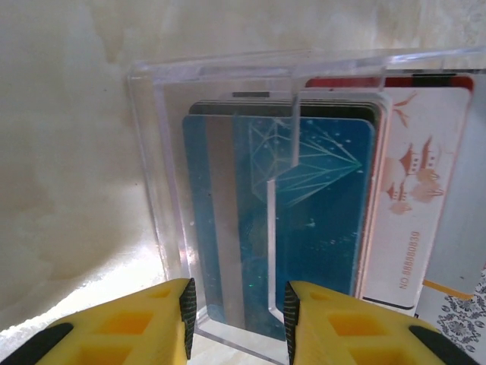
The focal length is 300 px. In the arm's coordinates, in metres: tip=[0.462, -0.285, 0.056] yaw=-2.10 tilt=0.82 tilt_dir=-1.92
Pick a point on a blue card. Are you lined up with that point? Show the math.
Blue card: at (319, 221)
Where the gripper would land, going straight down: (177, 253)
Gap right in the picture ≈ 0.017 m
Gap up in the picture ≈ 0.025 m
Picture right, in the arm's axes = (cos(yaw), sin(yaw)) = (cos(-2.10), sin(-2.10)) = (-0.505, -0.863)
Picture up, in the arm's axes = (-sin(yaw), cos(yaw)) = (0.863, -0.505)
Move = gap right × picture right + gap up × picture up = 0.017 × (-0.505, -0.863) + 0.025 × (0.863, -0.505) = (0.013, -0.027) m
New position = tip + move = (0.462, -0.285) + (0.013, -0.027) = (0.475, -0.312) m
Distance to move = √(0.013² + (-0.027)²) = 0.030 m
Lined up (within 0.02 m)? 0.030 ≥ 0.02, so no
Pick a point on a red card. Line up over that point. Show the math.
Red card: at (425, 80)
Where the gripper would land, going straight down: (177, 253)
Gap right in the picture ≈ 0.056 m
Gap up in the picture ≈ 0.064 m
Picture right, in the arm's axes = (cos(yaw), sin(yaw)) = (cos(-2.10), sin(-2.10)) = (-0.505, -0.863)
Picture up, in the arm's axes = (-sin(yaw), cos(yaw)) = (0.863, -0.505)
Move = gap right × picture right + gap up × picture up = 0.056 × (-0.505, -0.863) + 0.064 × (0.863, -0.505) = (0.027, -0.081) m
New position = tip + move = (0.462, -0.285) + (0.027, -0.081) = (0.489, -0.366) m
Distance to move = √(0.027² + (-0.081)²) = 0.085 m
Lined up already (within 0.02 m)? 0.085 ≥ 0.02, so no
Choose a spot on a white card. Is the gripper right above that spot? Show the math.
White card: at (414, 198)
Where the gripper would land, going straight down: (177, 253)
Gap right in the picture ≈ 0.053 m
Gap up in the picture ≈ 0.026 m
Picture right, in the arm's axes = (cos(yaw), sin(yaw)) = (cos(-2.10), sin(-2.10)) = (-0.505, -0.863)
Picture up, in the arm's axes = (-sin(yaw), cos(yaw)) = (0.863, -0.505)
Move = gap right × picture right + gap up × picture up = 0.053 × (-0.505, -0.863) + 0.026 × (0.863, -0.505) = (-0.004, -0.059) m
New position = tip + move = (0.462, -0.285) + (-0.004, -0.059) = (0.458, -0.344) m
Distance to move = √((-0.004)² + (-0.059)²) = 0.059 m
Lined up (within 0.02 m)? 0.059 ≥ 0.02, so no
